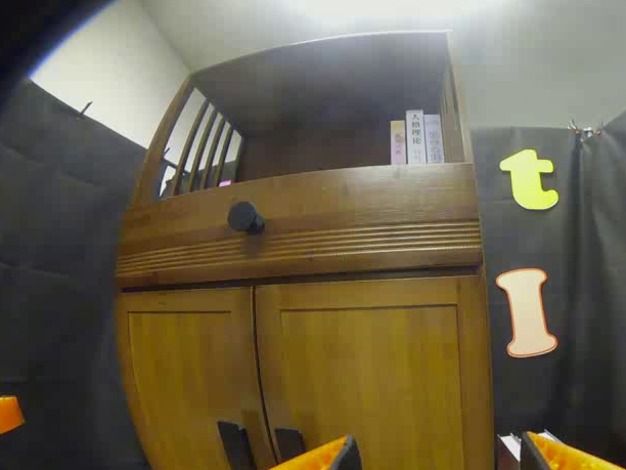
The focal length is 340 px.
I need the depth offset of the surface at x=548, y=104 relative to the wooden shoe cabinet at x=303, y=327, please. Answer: 69.9cm
